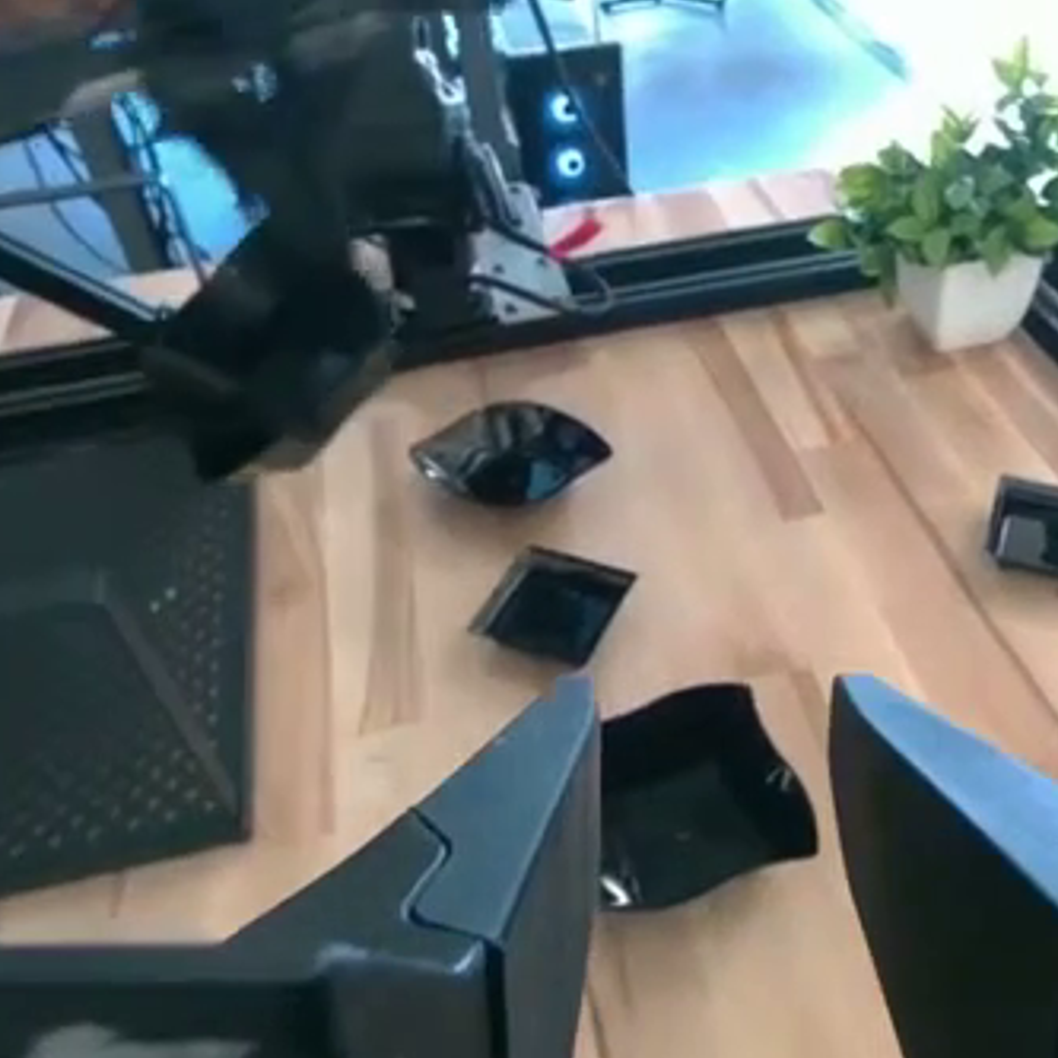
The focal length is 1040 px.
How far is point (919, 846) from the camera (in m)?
0.081
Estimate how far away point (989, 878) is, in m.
0.070
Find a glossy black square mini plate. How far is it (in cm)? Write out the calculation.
Position in the image: (551, 611)
Edges: (500, 587), (609, 623)
Apparent size = sqrt((609 - 500)^2 + (623 - 587)^2) = 115 px
Real size ≈ 5.8 cm
Depth = focal length * real size / apparent size = 1040 * 5.8 / 115 = 52.5 cm
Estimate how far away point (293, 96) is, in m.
0.342
